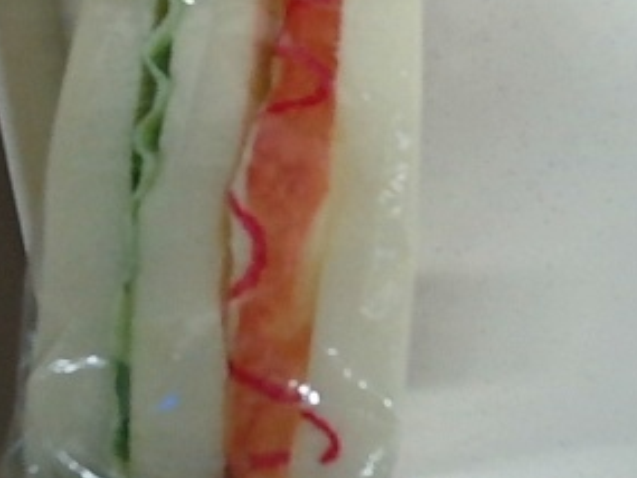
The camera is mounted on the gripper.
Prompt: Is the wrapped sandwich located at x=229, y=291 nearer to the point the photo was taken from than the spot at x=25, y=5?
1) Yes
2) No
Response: 1

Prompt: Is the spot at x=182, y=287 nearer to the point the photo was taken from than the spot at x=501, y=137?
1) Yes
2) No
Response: 1

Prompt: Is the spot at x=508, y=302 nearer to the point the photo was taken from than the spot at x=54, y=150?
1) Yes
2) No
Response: 2

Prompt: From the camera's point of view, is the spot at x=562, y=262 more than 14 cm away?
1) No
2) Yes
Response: 2

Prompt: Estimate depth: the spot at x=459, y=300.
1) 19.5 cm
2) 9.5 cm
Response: 1

